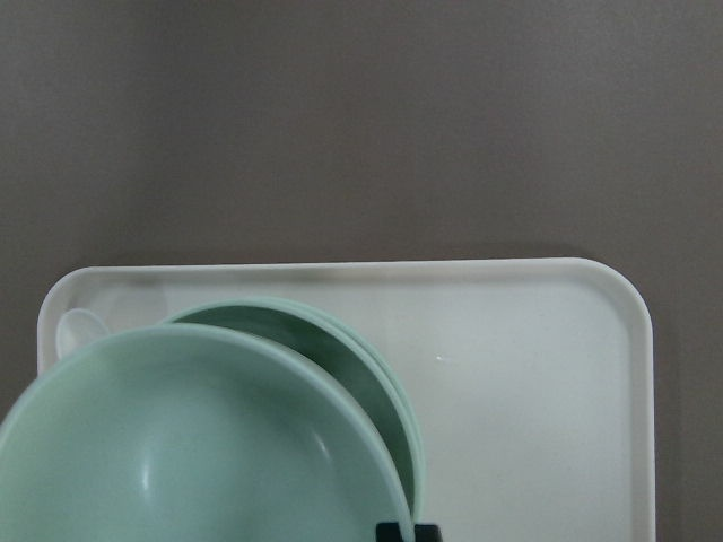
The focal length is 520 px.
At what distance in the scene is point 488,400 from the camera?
9.85 inches

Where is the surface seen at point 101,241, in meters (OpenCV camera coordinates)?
(-0.144, -0.016, 0.286)

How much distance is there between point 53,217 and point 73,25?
108mm

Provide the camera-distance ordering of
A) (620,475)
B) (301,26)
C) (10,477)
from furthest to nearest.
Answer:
1. (301,26)
2. (620,475)
3. (10,477)

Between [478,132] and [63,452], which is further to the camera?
[478,132]

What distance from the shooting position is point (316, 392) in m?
0.203

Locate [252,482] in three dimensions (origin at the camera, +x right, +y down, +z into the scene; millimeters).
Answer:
(-42, 82, 199)

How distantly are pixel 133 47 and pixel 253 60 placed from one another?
0.229 feet

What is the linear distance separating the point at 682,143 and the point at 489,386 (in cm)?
14.3

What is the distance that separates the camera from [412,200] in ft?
0.848

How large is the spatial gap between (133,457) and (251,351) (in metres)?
0.059

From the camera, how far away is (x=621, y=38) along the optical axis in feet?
0.800

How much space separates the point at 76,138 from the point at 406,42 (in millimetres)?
187

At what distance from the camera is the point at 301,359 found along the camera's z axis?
21.1cm

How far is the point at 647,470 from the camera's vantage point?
238mm

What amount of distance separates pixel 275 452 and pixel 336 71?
18.4 centimetres

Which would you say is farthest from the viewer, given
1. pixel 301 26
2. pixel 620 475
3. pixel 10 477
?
pixel 301 26

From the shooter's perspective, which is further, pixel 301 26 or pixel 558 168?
pixel 301 26

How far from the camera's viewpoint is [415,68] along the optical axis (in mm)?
259

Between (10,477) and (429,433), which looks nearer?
(10,477)

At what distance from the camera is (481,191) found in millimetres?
253

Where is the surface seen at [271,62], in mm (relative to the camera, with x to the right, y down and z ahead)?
(-47, -107, 271)

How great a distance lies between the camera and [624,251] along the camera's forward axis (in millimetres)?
243
